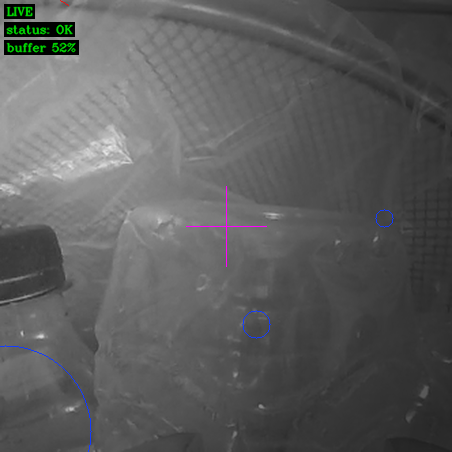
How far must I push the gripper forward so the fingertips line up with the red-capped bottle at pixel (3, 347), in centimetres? 5.1
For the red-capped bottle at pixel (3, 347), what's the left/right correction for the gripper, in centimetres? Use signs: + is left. +8.4
